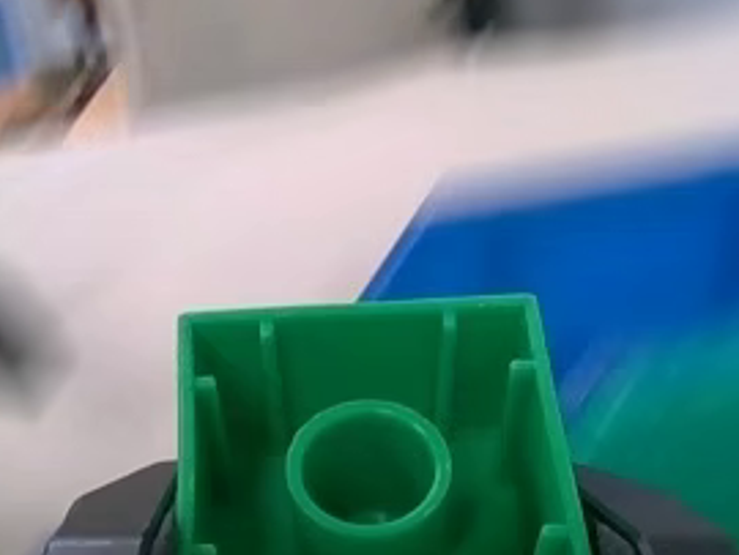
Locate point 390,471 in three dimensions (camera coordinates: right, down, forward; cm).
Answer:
(0.2, 1.7, 9.6)

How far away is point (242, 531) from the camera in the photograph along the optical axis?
0.308ft

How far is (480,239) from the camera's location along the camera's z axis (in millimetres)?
334

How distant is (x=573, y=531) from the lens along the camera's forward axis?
80 millimetres

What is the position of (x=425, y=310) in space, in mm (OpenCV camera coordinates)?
(5, 3, 96)

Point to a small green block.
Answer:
[376,553]

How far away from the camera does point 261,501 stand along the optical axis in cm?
9.6

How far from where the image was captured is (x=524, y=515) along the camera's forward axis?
3.64 inches

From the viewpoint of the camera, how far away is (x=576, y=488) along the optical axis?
83mm

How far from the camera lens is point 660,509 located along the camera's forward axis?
0.081m

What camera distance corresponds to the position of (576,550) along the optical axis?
0.259ft
